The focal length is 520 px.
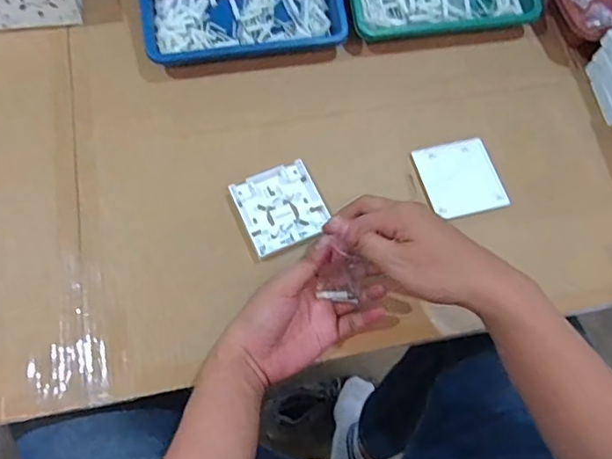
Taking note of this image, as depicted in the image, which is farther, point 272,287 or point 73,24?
point 73,24

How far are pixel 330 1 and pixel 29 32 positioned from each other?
36.9 centimetres

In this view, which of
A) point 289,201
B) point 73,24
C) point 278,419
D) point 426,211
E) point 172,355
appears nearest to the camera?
point 426,211

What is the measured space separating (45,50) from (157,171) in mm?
211

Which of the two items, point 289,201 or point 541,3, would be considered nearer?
point 289,201

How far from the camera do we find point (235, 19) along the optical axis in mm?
622

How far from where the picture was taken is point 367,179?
1.941 ft

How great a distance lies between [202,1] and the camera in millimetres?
619

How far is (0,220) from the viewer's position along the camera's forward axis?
0.525 metres

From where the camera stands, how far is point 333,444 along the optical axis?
41.56 inches

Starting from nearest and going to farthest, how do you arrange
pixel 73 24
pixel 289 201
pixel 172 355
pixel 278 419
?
pixel 172 355
pixel 289 201
pixel 73 24
pixel 278 419

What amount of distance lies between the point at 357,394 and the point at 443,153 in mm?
679

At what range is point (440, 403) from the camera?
593mm

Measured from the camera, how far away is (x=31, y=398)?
0.480m

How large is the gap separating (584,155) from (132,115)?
1.733 feet

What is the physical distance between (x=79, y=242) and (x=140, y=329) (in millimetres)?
114

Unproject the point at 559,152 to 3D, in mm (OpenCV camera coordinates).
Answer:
(296, -90, 617)

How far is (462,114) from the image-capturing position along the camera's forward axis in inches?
24.31

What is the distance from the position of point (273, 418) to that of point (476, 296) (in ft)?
2.467

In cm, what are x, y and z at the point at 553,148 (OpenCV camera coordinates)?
(28.9, -9.6, 61.8)

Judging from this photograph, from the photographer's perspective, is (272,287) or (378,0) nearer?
(272,287)

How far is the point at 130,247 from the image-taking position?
1.757ft

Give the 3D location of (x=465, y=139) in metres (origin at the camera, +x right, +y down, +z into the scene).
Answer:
(0.186, -0.106, 0.610)
